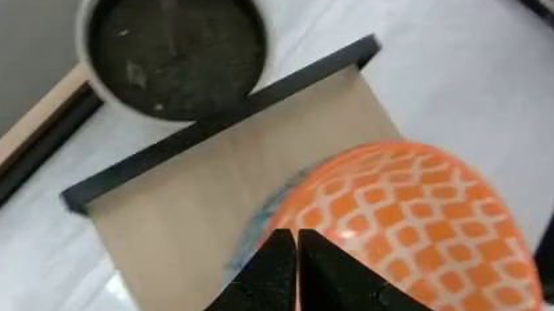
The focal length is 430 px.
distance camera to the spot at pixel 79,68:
39.8 centimeters
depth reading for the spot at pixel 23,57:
117.4 centimeters
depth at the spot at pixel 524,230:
45.9 centimeters
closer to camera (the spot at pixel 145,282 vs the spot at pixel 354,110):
The spot at pixel 145,282
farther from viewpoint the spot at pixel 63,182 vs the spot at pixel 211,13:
The spot at pixel 63,182
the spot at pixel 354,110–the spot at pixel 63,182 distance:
27.0 centimeters
